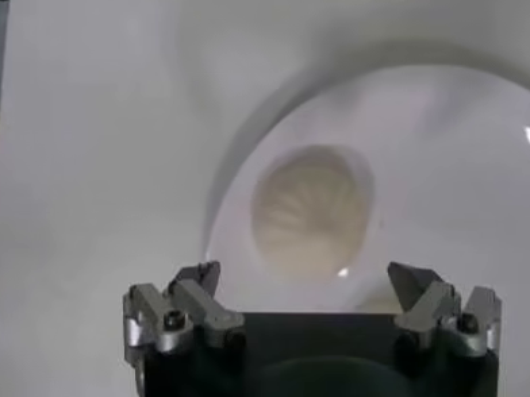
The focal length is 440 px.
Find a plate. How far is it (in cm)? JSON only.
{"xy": [498, 188], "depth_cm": 33.3}
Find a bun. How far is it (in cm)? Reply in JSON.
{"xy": [311, 212], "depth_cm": 32.0}
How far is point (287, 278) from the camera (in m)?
0.33
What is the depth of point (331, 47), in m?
0.33
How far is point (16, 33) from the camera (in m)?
0.32
